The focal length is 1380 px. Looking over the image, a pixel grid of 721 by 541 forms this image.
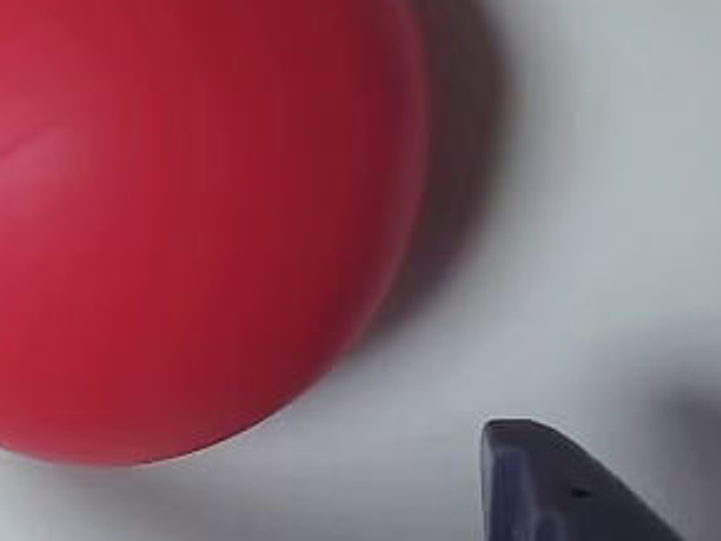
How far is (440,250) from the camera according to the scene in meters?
0.152

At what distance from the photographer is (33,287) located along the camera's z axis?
0.103m

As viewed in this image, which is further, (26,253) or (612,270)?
(612,270)

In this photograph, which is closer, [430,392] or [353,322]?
[353,322]

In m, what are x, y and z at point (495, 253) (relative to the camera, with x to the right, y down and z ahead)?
(0.015, -0.002, 0.152)

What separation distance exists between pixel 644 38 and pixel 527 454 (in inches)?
2.05

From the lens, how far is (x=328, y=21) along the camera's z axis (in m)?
0.108

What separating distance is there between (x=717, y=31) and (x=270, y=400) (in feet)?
0.224

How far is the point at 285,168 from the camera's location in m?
0.106

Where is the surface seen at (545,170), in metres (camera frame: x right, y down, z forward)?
(0.020, -0.011, 0.151)

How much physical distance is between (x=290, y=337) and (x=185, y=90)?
0.93 inches

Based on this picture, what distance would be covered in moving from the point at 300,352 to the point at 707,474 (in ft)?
0.199

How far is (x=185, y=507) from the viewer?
15.6 centimetres

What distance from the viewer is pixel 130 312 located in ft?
0.344

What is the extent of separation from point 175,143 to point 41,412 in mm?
27

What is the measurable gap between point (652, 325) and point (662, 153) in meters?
0.019

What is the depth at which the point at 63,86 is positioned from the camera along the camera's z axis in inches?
3.91

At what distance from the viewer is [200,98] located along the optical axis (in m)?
0.101

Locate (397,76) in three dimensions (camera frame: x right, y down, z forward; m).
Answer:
(0.003, -0.016, 0.115)

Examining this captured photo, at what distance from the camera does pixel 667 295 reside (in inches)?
5.97
